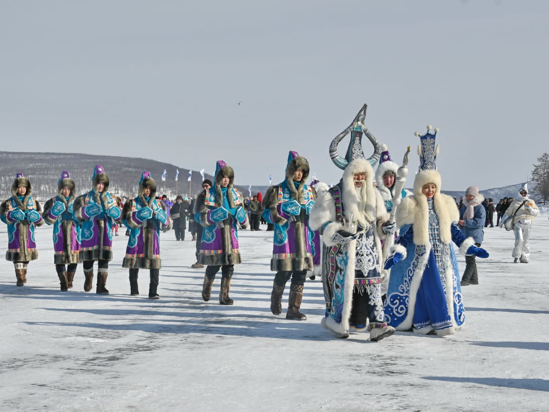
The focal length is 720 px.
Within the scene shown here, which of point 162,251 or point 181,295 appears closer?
point 181,295

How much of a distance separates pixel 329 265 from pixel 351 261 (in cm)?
35

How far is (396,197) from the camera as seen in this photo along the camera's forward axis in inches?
387

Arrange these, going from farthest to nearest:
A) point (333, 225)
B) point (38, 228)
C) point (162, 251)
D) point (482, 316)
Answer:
1. point (38, 228)
2. point (162, 251)
3. point (482, 316)
4. point (333, 225)

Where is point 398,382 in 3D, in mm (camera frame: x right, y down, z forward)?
(988, 1402, 5701)

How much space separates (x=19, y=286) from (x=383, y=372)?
27.1 ft

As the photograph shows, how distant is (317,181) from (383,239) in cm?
562

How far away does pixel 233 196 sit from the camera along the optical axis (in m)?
10.2

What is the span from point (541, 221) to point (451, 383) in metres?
48.5

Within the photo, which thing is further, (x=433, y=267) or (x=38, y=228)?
(x=38, y=228)

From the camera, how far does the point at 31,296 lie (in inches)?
437

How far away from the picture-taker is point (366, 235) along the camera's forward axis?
760cm

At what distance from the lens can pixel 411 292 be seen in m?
7.94

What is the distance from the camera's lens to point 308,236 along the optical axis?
29.5ft

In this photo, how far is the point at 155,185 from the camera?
11.0 m

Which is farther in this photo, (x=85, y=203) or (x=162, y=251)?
(x=162, y=251)

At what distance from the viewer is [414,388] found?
5506 millimetres

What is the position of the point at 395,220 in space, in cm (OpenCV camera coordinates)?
(140, 17, 826)

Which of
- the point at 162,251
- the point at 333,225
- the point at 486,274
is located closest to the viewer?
the point at 333,225

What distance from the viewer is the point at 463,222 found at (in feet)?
43.8

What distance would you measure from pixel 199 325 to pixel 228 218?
2.04 metres

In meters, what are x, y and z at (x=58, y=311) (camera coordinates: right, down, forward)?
(-2.87, 1.40, 9.54)

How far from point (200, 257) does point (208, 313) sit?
94 cm
